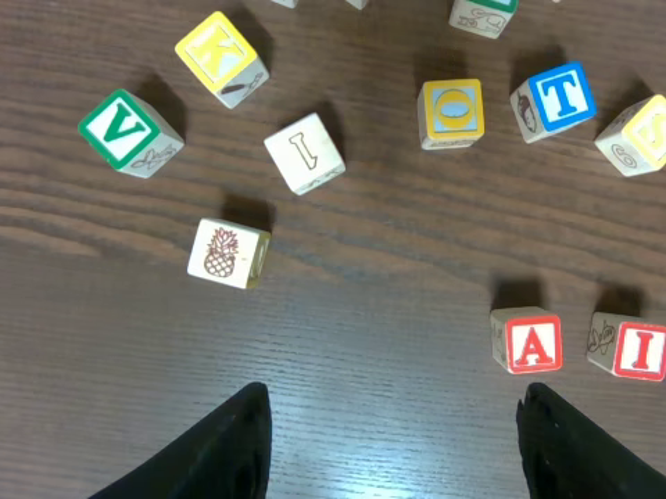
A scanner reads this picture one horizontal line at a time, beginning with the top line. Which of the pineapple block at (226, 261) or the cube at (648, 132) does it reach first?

the cube

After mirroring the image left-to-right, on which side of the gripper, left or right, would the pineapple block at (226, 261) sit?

right

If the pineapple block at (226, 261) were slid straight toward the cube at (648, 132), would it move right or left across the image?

right

